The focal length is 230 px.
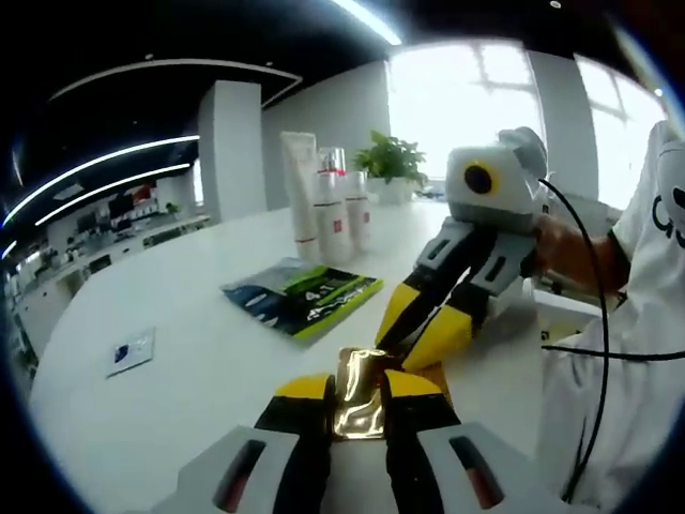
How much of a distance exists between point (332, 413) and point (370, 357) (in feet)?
0.155

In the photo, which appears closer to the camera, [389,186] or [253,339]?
[253,339]

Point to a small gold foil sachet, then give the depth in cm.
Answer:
[360, 369], 12.4 cm

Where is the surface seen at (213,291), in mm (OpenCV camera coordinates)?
(-172, 27, 241)

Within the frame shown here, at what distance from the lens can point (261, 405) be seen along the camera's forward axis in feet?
0.332

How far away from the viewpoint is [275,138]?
2.988 m

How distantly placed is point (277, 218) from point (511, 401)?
2.655 ft

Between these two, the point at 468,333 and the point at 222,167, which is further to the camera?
the point at 222,167

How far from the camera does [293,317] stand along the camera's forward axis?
7.09 inches

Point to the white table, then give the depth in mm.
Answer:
(203, 353), 138 mm

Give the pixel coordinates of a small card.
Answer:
(131, 351)

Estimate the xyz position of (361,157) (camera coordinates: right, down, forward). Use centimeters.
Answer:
(4.1, -57.1, 106.4)

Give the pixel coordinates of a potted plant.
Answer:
[391, 161]

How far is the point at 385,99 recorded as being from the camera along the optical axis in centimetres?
204.5

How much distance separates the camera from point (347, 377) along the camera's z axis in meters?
0.120

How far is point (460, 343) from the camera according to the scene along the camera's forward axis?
0.372ft

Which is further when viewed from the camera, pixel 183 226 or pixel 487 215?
pixel 183 226

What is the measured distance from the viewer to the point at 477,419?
8.5 cm

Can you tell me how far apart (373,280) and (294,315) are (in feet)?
0.294

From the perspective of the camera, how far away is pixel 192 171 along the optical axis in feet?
13.141

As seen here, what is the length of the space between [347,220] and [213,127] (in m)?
2.815
